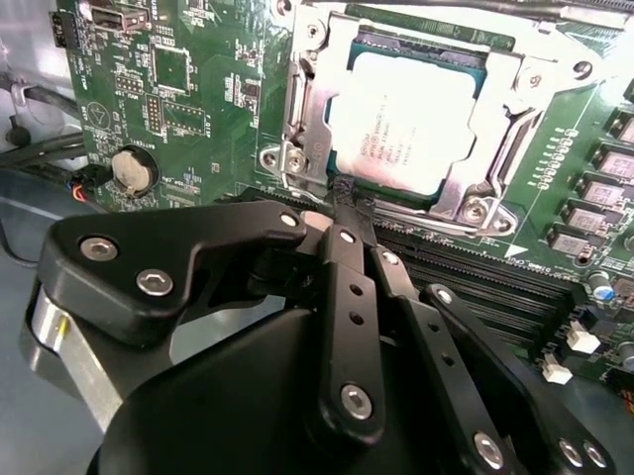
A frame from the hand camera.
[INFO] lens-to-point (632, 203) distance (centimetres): 13
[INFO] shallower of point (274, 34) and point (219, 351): point (219, 351)
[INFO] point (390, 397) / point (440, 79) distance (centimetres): 9
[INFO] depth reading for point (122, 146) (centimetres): 18
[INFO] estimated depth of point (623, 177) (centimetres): 12
